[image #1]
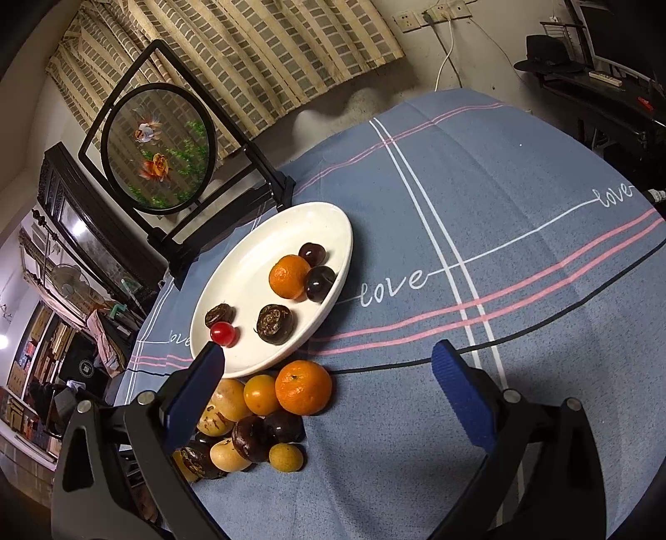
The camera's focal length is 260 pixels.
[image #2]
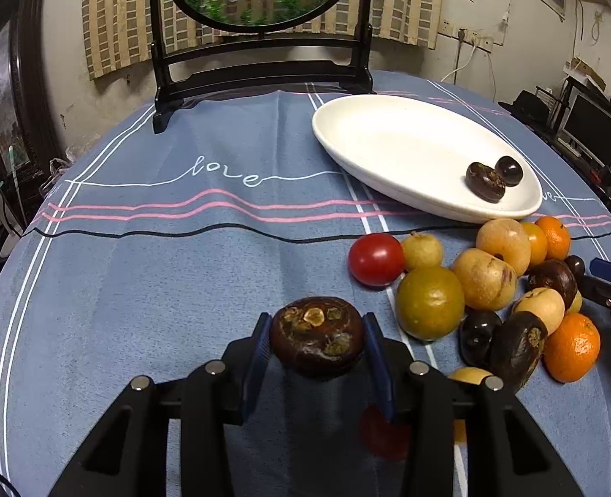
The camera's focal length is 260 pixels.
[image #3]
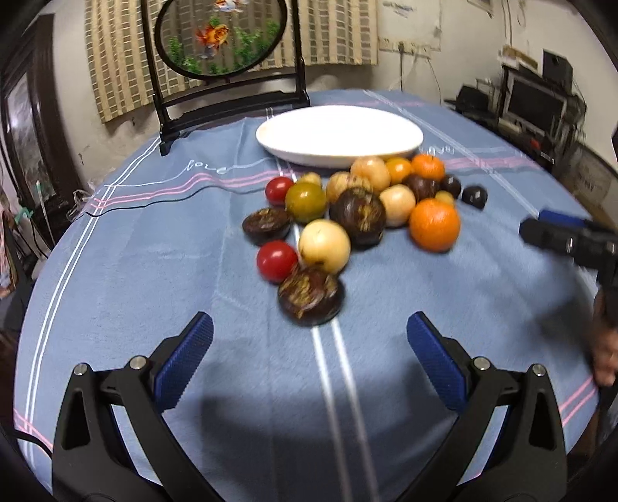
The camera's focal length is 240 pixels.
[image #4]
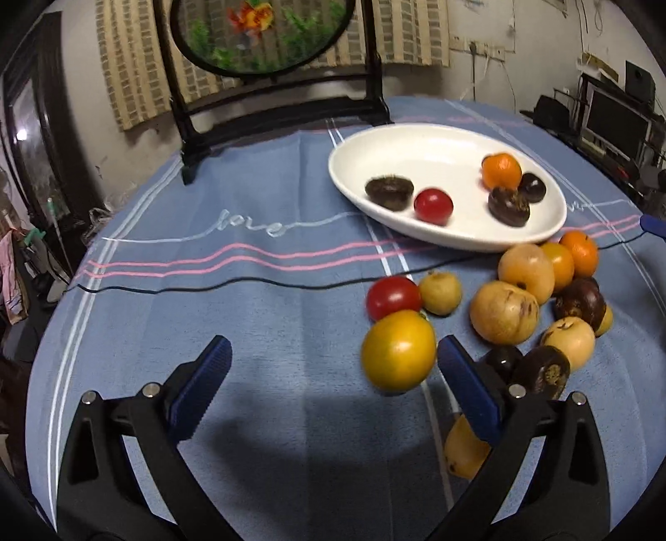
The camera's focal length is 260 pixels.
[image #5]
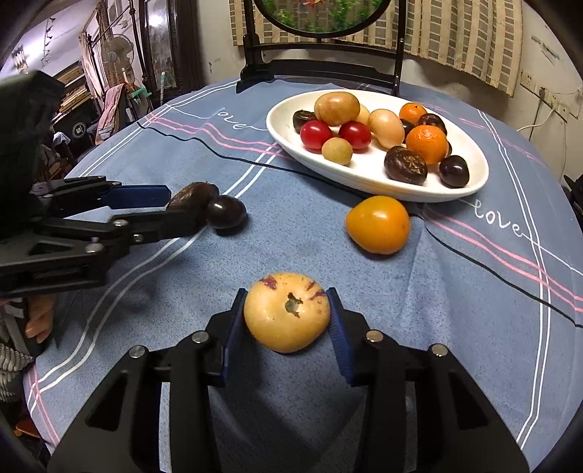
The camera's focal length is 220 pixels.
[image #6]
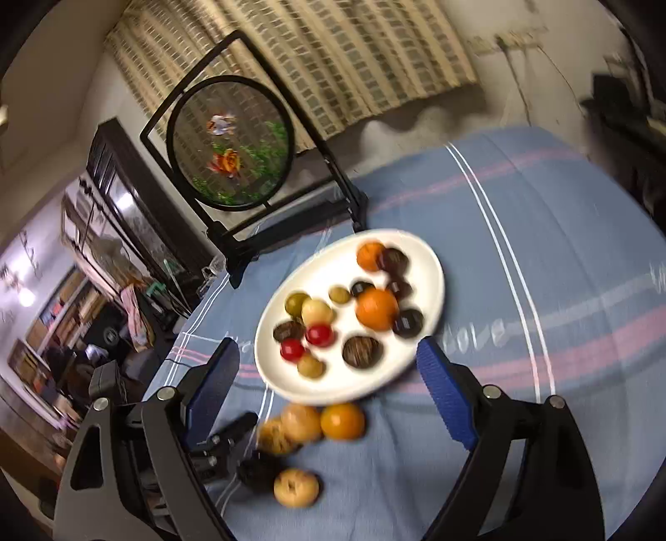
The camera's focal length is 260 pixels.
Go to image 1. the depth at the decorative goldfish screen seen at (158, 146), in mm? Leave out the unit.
384
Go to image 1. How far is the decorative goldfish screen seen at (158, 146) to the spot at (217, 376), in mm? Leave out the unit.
510
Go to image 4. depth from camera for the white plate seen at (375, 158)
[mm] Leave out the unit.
285
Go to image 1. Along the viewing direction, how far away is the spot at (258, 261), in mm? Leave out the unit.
374
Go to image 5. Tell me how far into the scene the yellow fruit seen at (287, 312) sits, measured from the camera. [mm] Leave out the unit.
94
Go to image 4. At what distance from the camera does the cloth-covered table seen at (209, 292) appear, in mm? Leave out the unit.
175
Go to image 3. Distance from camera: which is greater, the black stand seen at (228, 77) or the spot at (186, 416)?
black stand seen at (228, 77)
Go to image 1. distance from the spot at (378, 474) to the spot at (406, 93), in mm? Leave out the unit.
1136
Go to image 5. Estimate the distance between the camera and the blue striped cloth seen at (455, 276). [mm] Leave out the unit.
122
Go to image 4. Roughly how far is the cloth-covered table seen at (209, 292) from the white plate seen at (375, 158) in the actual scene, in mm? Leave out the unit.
233
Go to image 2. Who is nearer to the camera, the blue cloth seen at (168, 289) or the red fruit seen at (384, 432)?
red fruit
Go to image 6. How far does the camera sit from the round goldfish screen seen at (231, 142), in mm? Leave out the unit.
431
